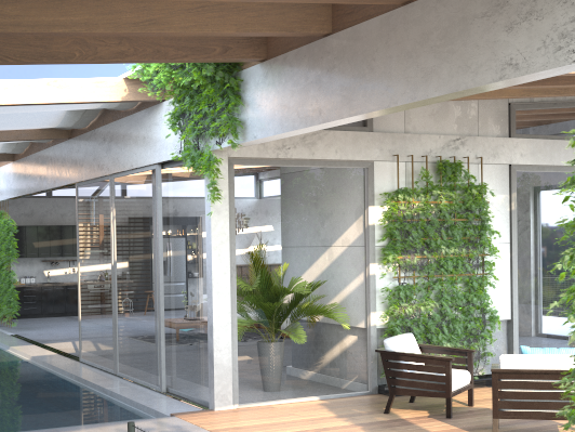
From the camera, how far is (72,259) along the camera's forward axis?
24641mm

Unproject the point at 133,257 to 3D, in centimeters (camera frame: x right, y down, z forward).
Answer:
(-198, 53, 1226)

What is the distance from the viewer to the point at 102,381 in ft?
40.7

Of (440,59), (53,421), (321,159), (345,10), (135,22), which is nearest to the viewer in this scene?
(440,59)

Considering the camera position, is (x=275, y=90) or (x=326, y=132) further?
(x=326, y=132)

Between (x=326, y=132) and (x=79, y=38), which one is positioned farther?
(x=326, y=132)

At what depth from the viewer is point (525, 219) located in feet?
39.4

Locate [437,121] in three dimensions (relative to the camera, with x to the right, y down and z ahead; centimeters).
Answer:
(176, -110, 1140)

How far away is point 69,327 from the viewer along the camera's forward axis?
2075 centimetres

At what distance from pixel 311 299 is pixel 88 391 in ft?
11.1

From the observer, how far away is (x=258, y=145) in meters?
10.3

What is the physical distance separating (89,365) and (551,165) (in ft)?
23.4

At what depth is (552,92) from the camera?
11.5m

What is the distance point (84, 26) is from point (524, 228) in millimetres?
6932

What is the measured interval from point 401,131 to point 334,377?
115 inches

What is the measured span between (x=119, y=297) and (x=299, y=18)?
6.24 metres

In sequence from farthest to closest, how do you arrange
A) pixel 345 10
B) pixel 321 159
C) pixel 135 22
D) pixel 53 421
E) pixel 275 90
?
1. pixel 321 159
2. pixel 53 421
3. pixel 275 90
4. pixel 345 10
5. pixel 135 22

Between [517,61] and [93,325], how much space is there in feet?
31.1

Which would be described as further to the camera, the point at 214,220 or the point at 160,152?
the point at 160,152

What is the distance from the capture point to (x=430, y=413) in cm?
961

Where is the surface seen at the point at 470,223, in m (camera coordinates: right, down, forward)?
(2.17, 0.09, 11.40)

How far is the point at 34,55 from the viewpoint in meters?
7.86

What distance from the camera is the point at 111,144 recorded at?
12969mm
